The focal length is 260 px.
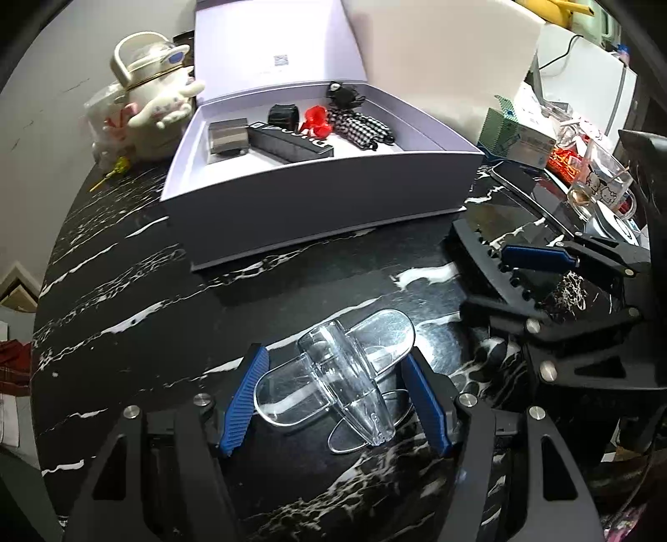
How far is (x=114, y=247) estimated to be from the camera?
16.9 centimetres

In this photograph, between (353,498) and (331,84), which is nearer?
(353,498)

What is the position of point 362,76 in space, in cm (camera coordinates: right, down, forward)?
(4.2, -28.1, 26.4)

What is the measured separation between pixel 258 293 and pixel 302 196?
62 millimetres

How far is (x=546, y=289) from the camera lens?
0.154 meters

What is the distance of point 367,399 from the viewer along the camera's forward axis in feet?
0.313

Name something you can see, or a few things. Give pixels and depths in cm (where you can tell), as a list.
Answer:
- open lavender box [333,184]: 14.2 cm
- black marble table [137,292]: 14.4 cm
- clear plastic airplane [333,375]

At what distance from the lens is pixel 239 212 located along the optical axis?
5.32 inches

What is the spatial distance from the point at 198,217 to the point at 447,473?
188 mm

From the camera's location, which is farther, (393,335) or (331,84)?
(331,84)

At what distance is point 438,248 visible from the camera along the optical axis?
0.171 meters

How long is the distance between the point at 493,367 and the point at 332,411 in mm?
95

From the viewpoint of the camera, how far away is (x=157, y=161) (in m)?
0.252

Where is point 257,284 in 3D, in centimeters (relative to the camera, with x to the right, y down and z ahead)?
(-4.6, 0.1, 15.1)

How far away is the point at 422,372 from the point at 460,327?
0.059 metres

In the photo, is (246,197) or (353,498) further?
(246,197)

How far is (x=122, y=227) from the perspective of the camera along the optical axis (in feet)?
0.603

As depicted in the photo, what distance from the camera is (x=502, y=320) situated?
109 mm
